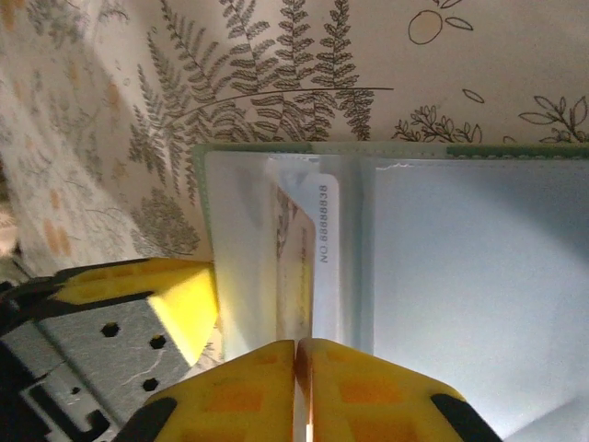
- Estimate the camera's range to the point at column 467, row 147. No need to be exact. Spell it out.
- nine centimetres
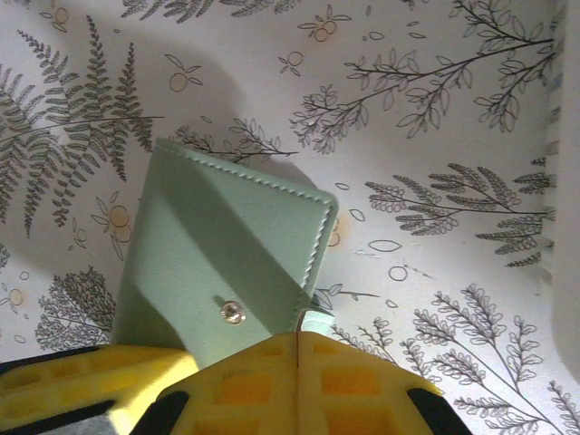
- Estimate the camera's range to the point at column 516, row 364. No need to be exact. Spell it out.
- twelve centimetres
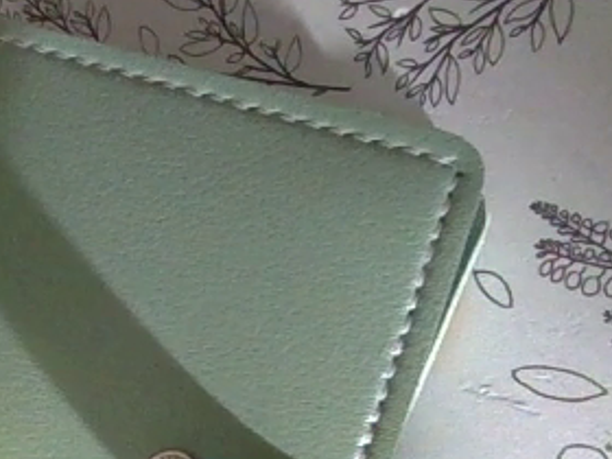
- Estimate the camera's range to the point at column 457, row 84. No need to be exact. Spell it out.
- twelve centimetres
